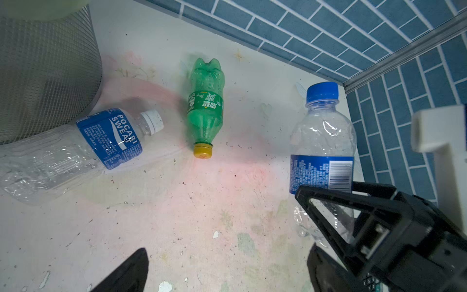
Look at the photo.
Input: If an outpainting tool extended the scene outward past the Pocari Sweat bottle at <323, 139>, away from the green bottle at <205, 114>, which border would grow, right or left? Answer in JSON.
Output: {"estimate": "right"}
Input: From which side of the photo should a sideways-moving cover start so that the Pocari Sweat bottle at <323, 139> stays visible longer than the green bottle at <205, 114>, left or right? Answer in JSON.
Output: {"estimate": "left"}
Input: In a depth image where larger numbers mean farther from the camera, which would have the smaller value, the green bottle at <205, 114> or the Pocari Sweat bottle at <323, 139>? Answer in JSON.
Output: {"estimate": "the Pocari Sweat bottle"}
